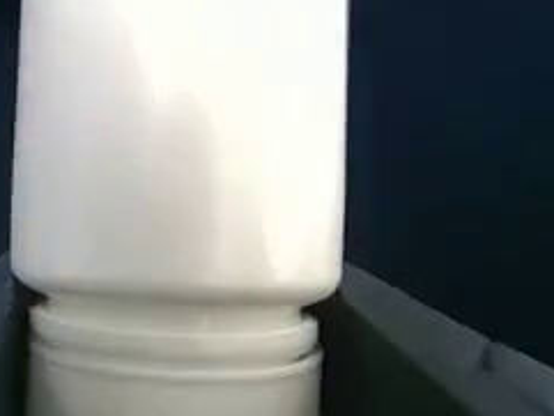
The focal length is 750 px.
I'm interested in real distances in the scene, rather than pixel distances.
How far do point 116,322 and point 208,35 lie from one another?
1.32 inches

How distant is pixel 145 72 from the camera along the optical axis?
0.268ft

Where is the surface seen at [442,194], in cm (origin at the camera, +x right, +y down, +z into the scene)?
(6.3, -0.6, 32.0)

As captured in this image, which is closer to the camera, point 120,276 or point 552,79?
point 120,276

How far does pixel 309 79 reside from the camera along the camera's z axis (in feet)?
0.295

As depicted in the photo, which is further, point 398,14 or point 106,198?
point 398,14

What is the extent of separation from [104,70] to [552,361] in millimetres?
282

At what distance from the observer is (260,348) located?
0.085m

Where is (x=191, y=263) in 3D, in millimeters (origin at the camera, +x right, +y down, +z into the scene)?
(-9, 6, 81)

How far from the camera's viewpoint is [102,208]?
82mm

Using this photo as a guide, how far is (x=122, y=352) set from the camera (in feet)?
0.267

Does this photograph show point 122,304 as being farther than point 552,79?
No

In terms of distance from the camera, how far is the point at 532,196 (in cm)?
29.1

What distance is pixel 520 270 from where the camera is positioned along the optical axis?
312 mm

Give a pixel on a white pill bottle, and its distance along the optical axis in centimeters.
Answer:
(182, 145), 8.2 centimeters

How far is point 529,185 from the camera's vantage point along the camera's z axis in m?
0.290

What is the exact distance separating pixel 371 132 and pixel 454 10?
2.76 inches
